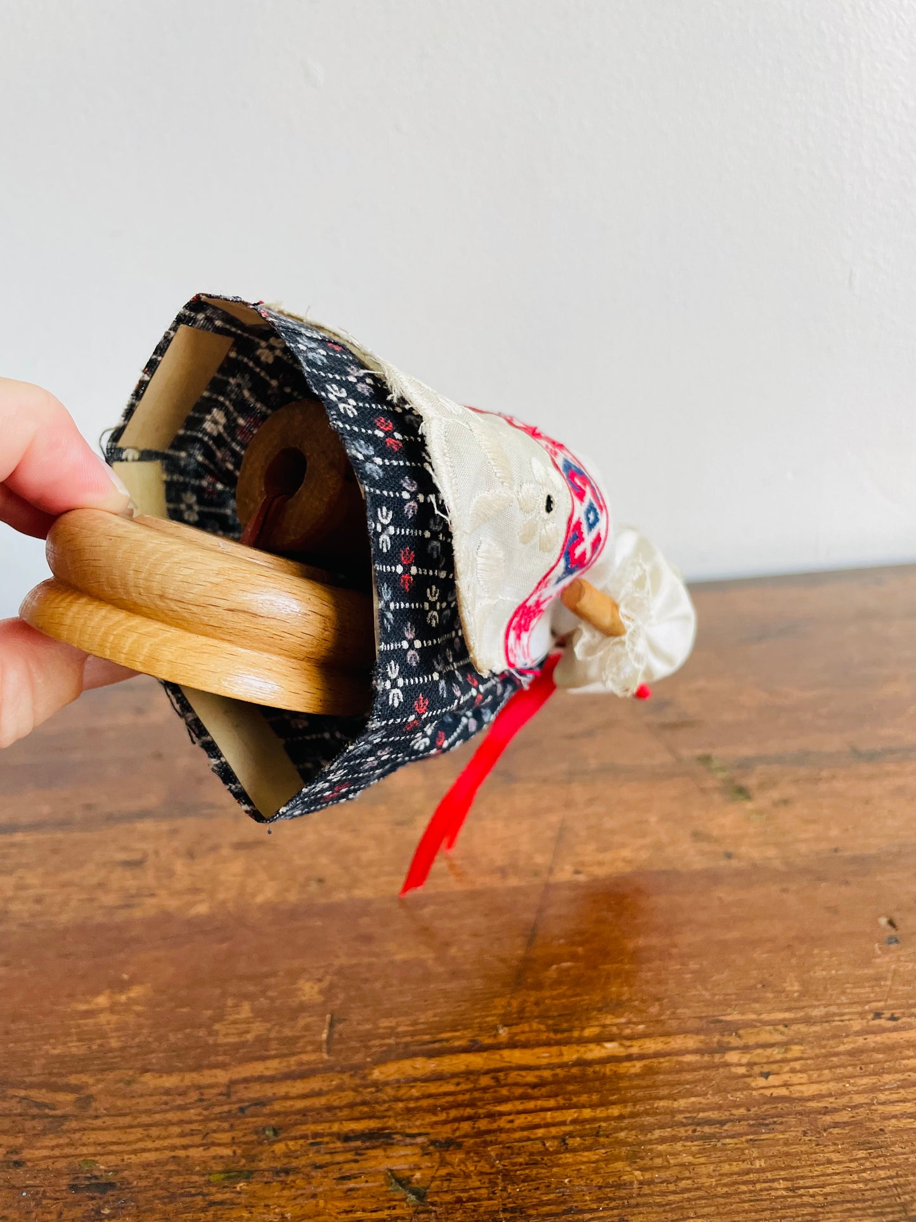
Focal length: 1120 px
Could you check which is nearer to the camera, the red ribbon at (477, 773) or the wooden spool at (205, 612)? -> wooden spool
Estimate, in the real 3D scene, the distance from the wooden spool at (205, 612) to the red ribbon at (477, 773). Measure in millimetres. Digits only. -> 98
